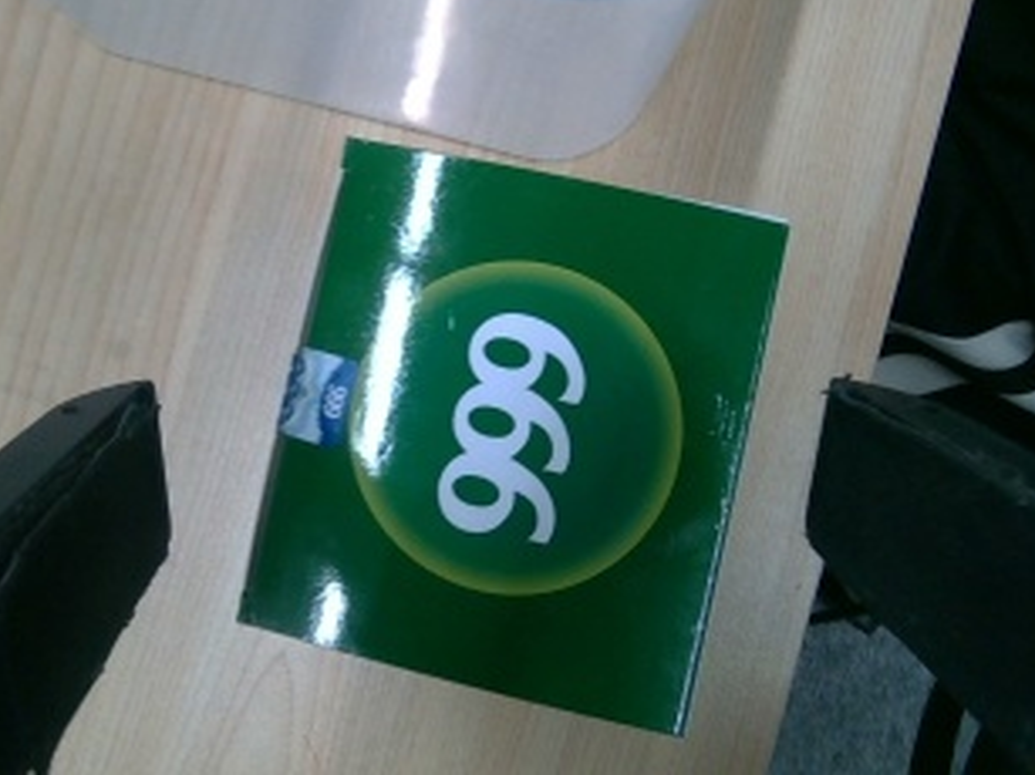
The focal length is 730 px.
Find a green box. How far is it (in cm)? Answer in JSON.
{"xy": [517, 406], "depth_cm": 11.9}
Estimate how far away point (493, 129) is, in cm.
19.8
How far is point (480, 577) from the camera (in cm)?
11.8
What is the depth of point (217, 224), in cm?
20.5
